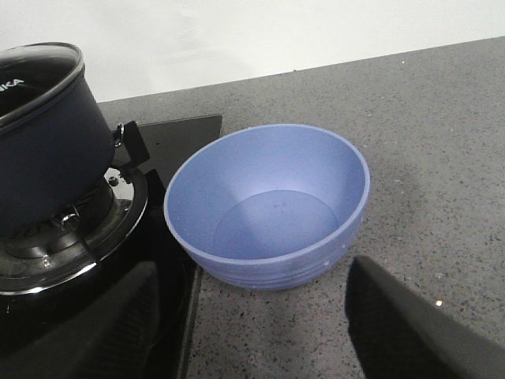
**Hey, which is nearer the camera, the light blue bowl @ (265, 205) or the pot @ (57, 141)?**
The pot is closer to the camera.

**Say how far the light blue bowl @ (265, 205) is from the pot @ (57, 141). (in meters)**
Just about 0.174 meters.

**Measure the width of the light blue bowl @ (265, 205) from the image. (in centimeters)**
Just about 13.8 centimeters.

